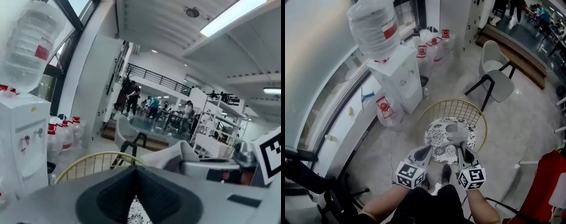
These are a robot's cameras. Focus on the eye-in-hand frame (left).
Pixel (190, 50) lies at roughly 2.17 m from the camera.
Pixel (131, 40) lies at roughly 2.45 m from the camera.
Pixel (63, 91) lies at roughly 1.48 m from the camera.
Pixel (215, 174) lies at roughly 0.13 m from the camera.
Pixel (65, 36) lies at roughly 1.06 m from the camera.
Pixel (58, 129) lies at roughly 1.20 m from the camera.
